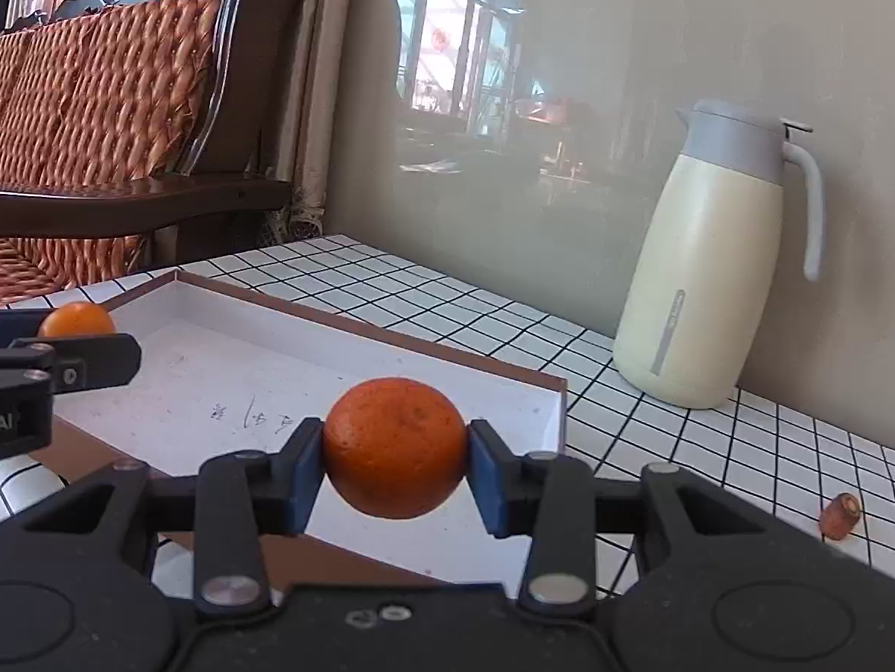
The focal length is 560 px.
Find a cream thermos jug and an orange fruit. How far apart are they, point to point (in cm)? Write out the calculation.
Cream thermos jug: pixel (709, 253), depth ≈ 41.3 cm
Orange fruit: pixel (395, 438), depth ≈ 11.9 cm
Gap in the image plane ≈ 27.1 cm
Depth gap = 41.3 − 11.9 = 29.4 cm
Total distance = √(gap in the image plane² + depth gap²) = √(27.1² + 29.4²) = 40.0 cm
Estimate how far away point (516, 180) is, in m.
0.659
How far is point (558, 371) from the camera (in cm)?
49.3
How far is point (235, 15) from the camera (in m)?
0.649
